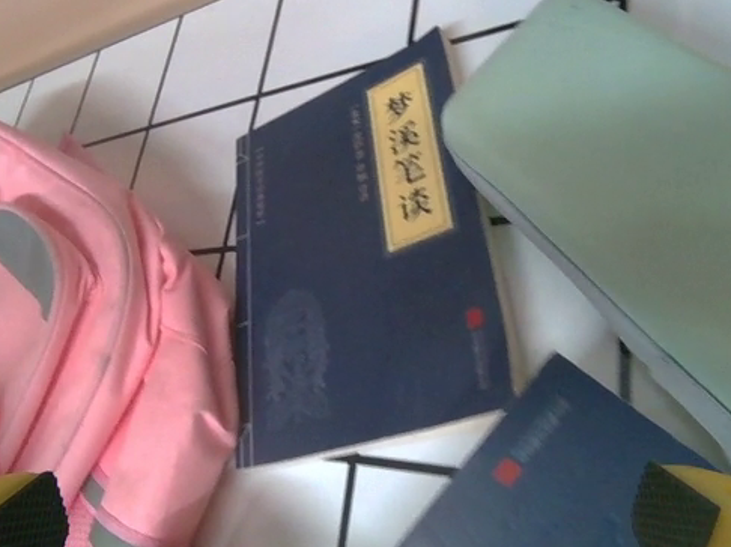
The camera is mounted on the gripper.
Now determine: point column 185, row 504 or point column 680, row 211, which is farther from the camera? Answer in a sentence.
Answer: Between point column 185, row 504 and point column 680, row 211, the greater distance from the camera belongs to point column 185, row 504.
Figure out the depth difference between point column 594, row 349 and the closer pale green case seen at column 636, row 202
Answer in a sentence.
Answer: Behind the pale green case seen at column 636, row 202, at a greater camera distance, sits point column 594, row 349, by 1.2 inches.
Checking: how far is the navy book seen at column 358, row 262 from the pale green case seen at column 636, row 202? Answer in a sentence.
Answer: The estimated distance from the pale green case seen at column 636, row 202 to the navy book seen at column 358, row 262 is 4.7 inches.
